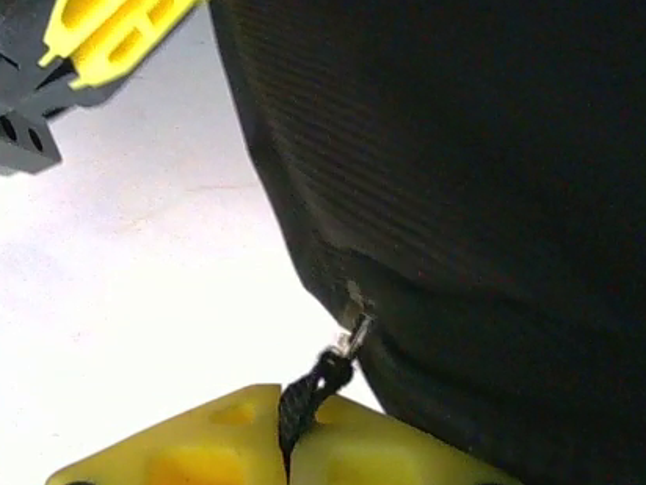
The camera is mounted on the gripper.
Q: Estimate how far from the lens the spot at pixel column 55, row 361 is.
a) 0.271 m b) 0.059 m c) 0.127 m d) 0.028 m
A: a
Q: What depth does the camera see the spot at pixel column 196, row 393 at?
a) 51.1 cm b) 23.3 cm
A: b
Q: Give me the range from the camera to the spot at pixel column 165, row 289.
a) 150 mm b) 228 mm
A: b
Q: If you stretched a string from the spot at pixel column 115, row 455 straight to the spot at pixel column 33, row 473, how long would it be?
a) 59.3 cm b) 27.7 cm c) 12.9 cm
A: b
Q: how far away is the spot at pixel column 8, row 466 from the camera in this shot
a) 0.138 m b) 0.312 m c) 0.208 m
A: b
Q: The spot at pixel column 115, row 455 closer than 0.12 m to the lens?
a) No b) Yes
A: b
